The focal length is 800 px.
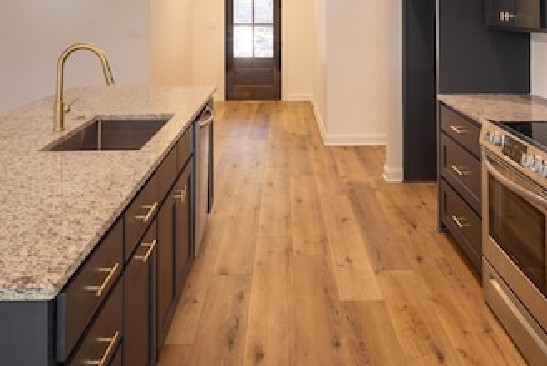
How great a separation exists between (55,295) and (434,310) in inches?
100

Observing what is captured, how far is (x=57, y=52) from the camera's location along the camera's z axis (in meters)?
8.50

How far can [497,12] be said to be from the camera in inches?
183

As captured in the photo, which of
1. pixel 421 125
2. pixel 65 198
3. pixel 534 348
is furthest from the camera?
pixel 421 125

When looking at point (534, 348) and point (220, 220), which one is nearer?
point (534, 348)

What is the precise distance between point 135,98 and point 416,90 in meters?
2.59

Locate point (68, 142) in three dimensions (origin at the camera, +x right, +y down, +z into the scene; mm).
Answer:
(-860, -172, 3371)

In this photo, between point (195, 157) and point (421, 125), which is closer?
point (195, 157)

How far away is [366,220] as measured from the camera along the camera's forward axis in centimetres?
546

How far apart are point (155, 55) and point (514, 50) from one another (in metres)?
4.81

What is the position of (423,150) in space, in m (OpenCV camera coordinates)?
(1.24, -0.27, 6.54)

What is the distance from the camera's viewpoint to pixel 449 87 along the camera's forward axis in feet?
16.6

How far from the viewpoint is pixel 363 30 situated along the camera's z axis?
8.41 metres

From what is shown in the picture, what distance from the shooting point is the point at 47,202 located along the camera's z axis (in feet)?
6.79

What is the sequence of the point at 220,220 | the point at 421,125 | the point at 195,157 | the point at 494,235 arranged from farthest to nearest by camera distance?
the point at 421,125 > the point at 220,220 > the point at 195,157 > the point at 494,235

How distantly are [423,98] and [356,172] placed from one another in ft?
3.59

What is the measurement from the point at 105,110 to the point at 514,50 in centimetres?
259

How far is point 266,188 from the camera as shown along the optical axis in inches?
258

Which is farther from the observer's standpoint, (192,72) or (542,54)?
(192,72)

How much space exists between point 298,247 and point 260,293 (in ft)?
2.88

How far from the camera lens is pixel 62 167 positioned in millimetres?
2556

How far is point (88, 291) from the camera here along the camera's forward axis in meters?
1.75

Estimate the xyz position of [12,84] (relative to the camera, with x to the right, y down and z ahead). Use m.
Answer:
(-2.78, -1.05, 8.54)
